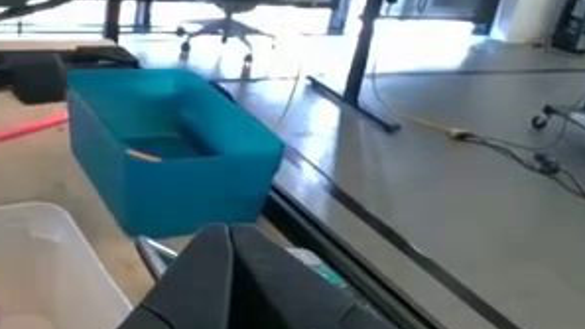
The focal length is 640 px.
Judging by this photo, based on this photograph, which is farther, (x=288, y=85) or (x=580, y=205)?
(x=288, y=85)

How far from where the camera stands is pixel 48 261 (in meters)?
0.342

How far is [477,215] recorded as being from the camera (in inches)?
101.63

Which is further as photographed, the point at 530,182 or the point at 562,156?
the point at 562,156

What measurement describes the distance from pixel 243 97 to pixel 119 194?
2.852 metres

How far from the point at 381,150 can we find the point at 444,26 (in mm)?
2350

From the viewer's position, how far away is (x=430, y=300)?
2.002 meters

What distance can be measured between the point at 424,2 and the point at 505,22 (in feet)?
2.263

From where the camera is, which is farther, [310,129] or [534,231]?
[310,129]

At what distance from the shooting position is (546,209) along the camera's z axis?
9.077ft

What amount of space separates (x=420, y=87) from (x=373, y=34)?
0.727 m

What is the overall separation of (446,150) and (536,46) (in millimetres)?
2645

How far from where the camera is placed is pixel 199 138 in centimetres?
58.8

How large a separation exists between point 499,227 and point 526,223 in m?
0.147

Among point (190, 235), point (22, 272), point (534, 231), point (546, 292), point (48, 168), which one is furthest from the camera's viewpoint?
point (534, 231)

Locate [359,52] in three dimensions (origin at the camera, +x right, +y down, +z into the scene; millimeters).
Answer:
(325, -580, 3384)

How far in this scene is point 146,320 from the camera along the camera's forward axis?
0.226ft

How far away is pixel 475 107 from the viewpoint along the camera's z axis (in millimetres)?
3770

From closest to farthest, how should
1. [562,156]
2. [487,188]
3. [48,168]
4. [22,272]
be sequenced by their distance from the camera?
[22,272], [48,168], [487,188], [562,156]

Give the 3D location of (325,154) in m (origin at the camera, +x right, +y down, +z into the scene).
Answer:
(0.127, -0.044, 2.815)

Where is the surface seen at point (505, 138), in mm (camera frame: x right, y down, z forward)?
(1024, -132, 3404)

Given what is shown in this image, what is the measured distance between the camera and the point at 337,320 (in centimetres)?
7.3

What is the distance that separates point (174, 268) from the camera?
3.34 inches
